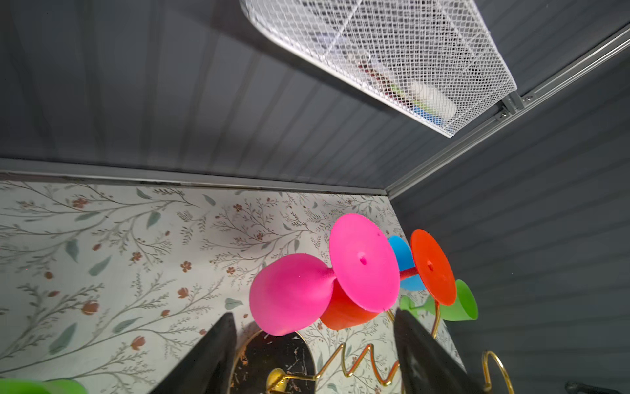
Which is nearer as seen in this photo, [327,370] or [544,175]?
[327,370]

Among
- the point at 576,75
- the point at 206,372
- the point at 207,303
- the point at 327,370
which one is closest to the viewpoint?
the point at 206,372

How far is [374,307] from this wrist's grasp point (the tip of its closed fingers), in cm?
8.6

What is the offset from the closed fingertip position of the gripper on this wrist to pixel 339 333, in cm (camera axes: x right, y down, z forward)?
(5.3, 22.6, 38.7)

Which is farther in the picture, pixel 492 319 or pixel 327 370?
pixel 492 319

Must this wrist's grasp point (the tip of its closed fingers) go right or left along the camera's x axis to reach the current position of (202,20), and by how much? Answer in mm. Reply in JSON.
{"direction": "left", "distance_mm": 129}

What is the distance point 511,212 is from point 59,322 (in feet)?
3.164

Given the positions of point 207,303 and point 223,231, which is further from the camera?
point 223,231

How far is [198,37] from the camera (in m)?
0.269

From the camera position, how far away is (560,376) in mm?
558

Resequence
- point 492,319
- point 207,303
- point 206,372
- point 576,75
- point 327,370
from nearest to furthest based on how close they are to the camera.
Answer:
point 206,372 < point 207,303 < point 327,370 < point 576,75 < point 492,319

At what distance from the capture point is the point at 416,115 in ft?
0.994

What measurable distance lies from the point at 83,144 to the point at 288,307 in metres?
0.400

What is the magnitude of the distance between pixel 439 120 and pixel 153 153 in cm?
50.1

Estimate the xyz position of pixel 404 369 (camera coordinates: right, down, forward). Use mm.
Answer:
(34, 62, 85)

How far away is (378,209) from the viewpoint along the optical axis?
0.799 m

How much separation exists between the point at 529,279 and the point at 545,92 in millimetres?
472

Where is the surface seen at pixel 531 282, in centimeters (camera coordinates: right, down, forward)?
(59.3, 21.7, 60.4)

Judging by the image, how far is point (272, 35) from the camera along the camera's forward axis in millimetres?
167

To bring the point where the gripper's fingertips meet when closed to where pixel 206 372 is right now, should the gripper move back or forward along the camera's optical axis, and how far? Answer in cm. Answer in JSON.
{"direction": "back", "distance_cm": 2.5}

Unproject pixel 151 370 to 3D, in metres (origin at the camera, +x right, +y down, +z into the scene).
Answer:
(-0.220, 0.217, 0.296)

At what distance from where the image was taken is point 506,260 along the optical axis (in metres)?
0.647

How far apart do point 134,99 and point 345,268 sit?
358 millimetres

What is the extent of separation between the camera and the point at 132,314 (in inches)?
12.18

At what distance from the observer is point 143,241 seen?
0.355 meters

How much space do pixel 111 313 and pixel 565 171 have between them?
975 mm

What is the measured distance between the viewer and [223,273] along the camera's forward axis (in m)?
0.402
